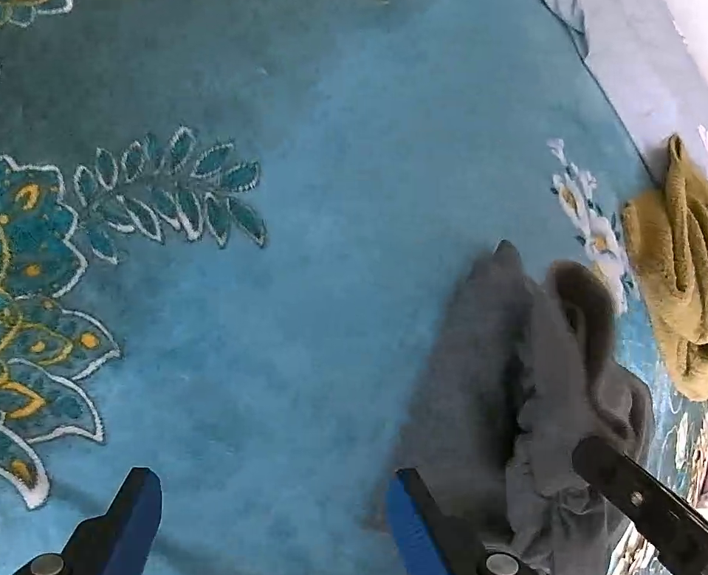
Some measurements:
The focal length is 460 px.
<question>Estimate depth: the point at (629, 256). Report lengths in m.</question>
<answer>Roughly 0.437 meters.</answer>
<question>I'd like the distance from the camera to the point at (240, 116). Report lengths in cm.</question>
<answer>Roughly 22.7 centimeters.</answer>
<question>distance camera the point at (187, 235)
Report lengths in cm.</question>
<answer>Roughly 20.5 centimeters.</answer>
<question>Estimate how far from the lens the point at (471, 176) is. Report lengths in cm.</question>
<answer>Roughly 31.1 centimeters.</answer>
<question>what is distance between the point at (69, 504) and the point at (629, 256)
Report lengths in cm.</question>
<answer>Roughly 53.2 centimeters.</answer>
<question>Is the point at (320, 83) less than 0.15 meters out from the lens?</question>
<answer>No.</answer>
